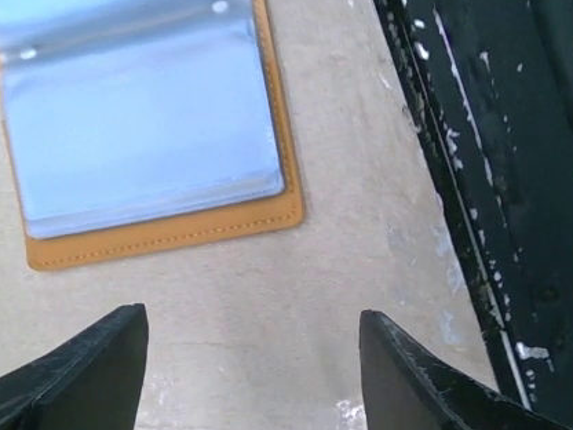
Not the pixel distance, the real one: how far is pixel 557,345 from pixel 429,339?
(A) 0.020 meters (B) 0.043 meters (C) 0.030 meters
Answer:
B
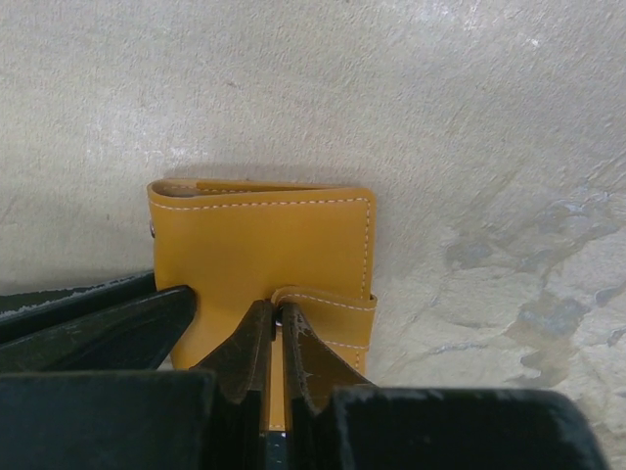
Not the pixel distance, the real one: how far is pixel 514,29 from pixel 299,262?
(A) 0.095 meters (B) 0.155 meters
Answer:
A
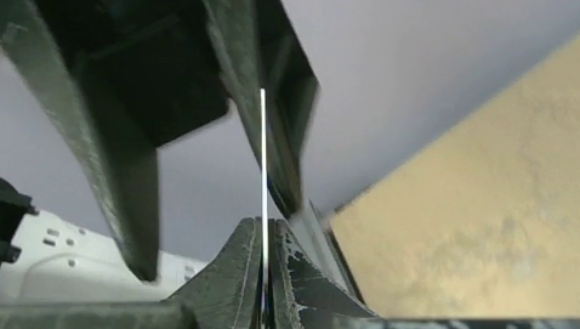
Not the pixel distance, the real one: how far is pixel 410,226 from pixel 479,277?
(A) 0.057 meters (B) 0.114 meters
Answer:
B
